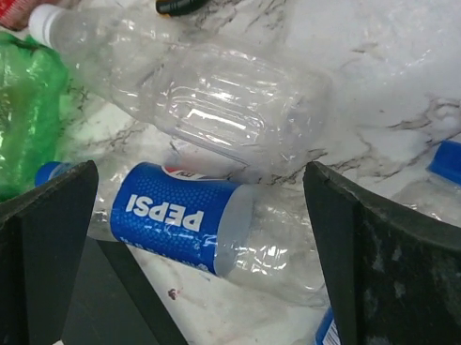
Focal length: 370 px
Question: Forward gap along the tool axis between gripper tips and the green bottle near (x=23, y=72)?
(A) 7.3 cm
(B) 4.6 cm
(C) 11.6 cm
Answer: (C) 11.6 cm

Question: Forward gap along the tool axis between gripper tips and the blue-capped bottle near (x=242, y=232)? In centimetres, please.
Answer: 0.7 cm

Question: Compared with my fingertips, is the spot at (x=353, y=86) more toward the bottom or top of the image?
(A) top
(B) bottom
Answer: (A) top

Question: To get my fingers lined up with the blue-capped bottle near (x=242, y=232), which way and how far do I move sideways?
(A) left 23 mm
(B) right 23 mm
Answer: (B) right 23 mm

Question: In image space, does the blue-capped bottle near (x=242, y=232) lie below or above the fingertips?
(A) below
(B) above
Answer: (A) below

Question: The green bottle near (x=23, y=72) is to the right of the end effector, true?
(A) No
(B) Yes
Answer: (A) No

